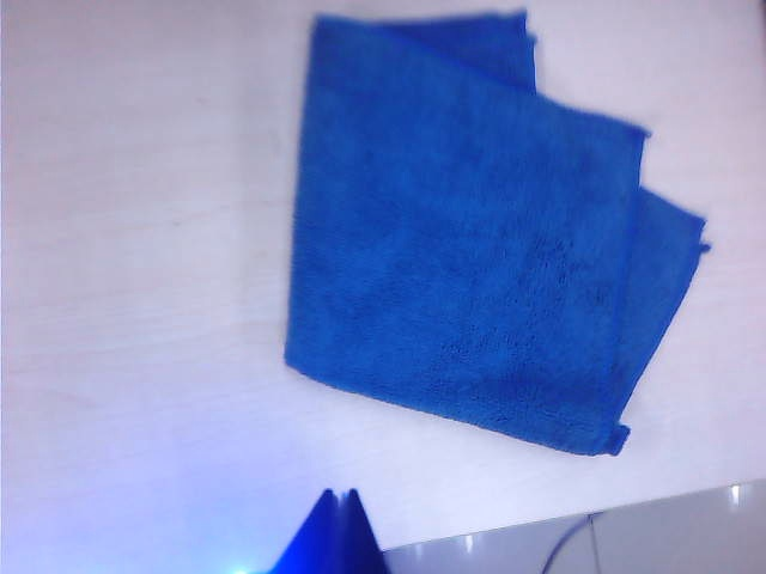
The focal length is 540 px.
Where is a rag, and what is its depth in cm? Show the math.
Position in the image: (479, 239)
Edge pixels: (294, 208), (708, 248)
Span in pixels = √((708 − 294)² + (248 − 208)²) = 416 px
True span ≈ 21.3 cm
Distance = focal length × true span / span in pixels = 540 × 21.3 / 416 = 27.6 cm
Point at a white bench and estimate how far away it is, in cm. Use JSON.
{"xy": [144, 239], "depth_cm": 27.3}
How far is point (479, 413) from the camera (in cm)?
25.9
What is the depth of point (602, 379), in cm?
26.5
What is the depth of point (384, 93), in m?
0.249
